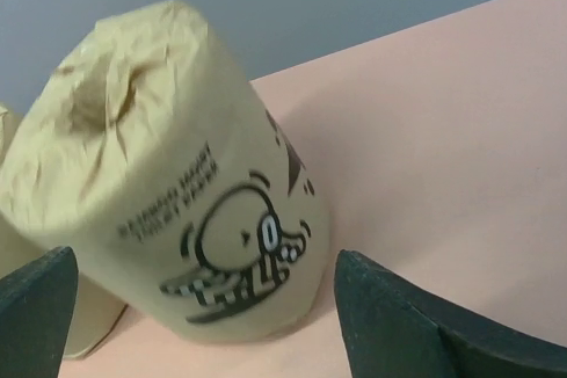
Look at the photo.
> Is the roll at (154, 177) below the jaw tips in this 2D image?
no
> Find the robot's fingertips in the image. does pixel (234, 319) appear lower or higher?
lower
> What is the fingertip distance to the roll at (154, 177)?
3.2cm
